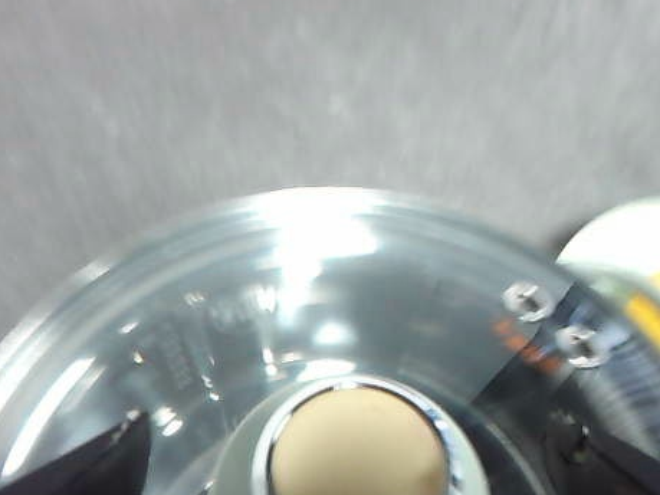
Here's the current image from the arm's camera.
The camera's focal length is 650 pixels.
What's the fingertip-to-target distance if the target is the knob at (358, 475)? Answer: 13 mm
